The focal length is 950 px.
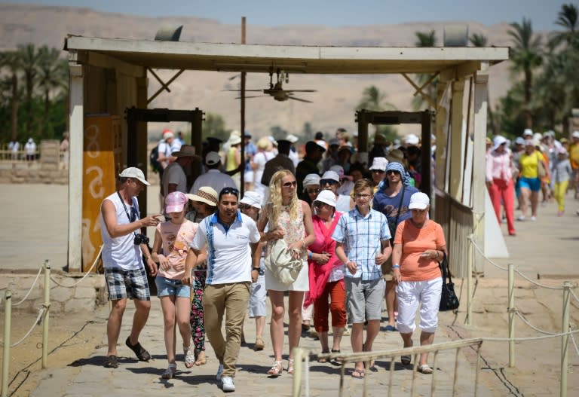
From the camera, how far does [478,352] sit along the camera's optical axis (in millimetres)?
6336

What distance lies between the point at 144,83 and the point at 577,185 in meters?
14.9

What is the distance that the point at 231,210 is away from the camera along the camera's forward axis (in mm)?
7473

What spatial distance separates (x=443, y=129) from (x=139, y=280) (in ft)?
26.3

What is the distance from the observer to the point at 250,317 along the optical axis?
9148 millimetres

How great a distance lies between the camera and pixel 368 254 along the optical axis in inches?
317

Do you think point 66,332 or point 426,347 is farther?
point 66,332

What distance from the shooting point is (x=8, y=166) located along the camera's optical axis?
1572 inches

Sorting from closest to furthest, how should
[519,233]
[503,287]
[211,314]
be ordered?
1. [211,314]
2. [503,287]
3. [519,233]

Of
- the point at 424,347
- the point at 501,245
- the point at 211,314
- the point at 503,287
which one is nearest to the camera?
the point at 424,347

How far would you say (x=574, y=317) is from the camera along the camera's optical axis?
37.6 ft

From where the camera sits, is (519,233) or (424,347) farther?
(519,233)

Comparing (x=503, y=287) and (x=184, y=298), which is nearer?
(x=184, y=298)

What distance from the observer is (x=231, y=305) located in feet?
24.6

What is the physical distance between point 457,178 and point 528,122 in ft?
189

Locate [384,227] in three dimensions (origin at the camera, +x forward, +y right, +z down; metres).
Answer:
(8.20, 0.82, 0.25)

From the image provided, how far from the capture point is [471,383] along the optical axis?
7945mm

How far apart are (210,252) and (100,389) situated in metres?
1.37

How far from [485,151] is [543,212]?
11655 mm

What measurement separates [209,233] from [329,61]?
534 cm

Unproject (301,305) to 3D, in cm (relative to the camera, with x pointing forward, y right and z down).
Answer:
(813, 10, 92)

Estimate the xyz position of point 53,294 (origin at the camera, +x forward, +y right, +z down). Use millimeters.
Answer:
(10672, -2666, 1088)

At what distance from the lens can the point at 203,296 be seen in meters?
7.57
